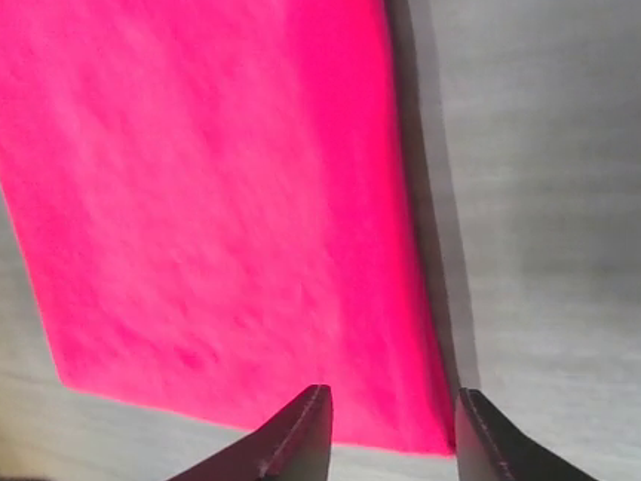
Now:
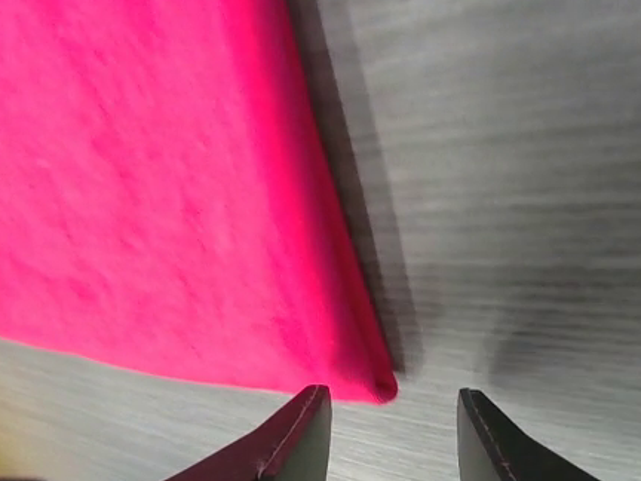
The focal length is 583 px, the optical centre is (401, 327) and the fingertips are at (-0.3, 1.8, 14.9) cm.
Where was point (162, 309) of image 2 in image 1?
[267, 376]
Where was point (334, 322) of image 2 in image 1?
[419, 392]
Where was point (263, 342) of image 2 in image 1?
[360, 406]
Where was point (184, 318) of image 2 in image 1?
[287, 385]
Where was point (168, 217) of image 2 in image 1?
[285, 305]
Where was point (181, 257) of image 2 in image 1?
[293, 336]
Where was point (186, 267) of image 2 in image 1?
[295, 344]
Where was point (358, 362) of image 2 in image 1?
[435, 424]
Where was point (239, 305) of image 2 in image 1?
[342, 376]
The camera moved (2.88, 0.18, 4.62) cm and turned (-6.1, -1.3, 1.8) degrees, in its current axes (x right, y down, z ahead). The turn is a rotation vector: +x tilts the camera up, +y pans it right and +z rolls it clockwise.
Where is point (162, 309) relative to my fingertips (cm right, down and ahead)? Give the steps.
Same point in image 1: (267, 376)
Lens distortion: small
Without the rotation = (267, 376) rotated by (6.1, 1.3, -1.8) degrees = (282, 318)
Shift in x = 282 - 162 = 120 px
Pixels from centre = 282 - 401 = -119 px
Depth = (focal length × move right - pixels from centre × move ahead) / shift = (583 × 2.88 - (-119) × 4.62) / 120 = (1679.04 - (-549.78)) / 120 = 2228.82 / 120 = 18.6 cm
Right of the camera = (x - centre x) × depth / focal length = (162 - 401) × 18.6 / 583 = -7.6 cm
Down from the camera = (y - centre y) × depth / focal length = (309 - 327) × 18.6 / 583 = -0.6 cm
Offset = (right, down, depth) - fingertips = (-7.6, -0.6, 18.6) - (-0.3, 1.8, 14.9) = (-7.3, -2.4, 3.7) cm
Between the fingers? no
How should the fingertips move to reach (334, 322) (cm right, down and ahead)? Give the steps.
Same point in image 1: (419, 392)
Lens distortion: small
Without the rotation = (419, 392) rotated by (6.1, 1.3, -1.8) degrees = (433, 329)
Shift in x = 433 - 334 = 99 px
Pixels from centre = 433 - 401 = 32 px
Depth = (focal length × move right - pixels from centre × move ahead) / shift = (583 × 2.88 - 32 × 4.62) / 99 = (1679.04 - 147.84) / 99 = 1531.2 / 99 = 15.5 cm
Right of the camera = (x - centre x) × depth / focal length = (334 - 401) × 15.5 / 583 = -1.8 cm
Down from the camera = (y - centre y) × depth / focal length = (322 - 327) × 15.5 / 583 = -0.1 cm
Offset = (right, down, depth) - fingertips = (-1.8, -0.1, 15.5) - (-0.3, 1.8, 14.9) = (-1.5, -1.9, 0.6) cm
Between the fingers? no
